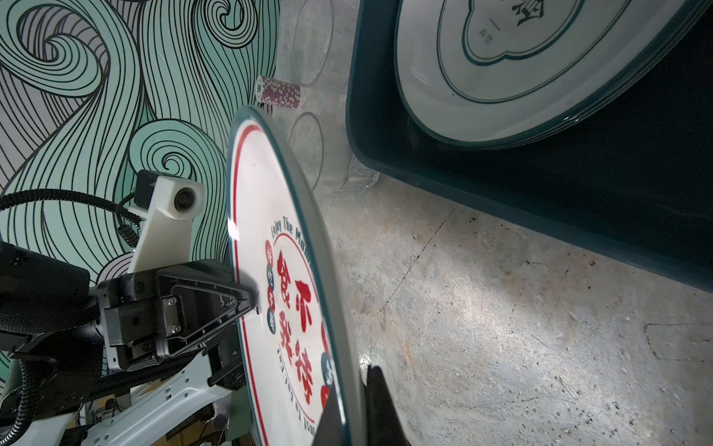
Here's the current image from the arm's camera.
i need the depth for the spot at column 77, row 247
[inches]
The spot at column 77, row 247 sits about 20.4 in away.
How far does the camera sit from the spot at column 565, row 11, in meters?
0.160 m.
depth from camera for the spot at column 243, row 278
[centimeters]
About 21.7 cm from the camera.
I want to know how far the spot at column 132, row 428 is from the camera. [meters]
That's 0.378 m.
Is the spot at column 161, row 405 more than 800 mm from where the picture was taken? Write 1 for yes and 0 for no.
0
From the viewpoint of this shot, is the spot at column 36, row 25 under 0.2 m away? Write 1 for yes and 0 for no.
0
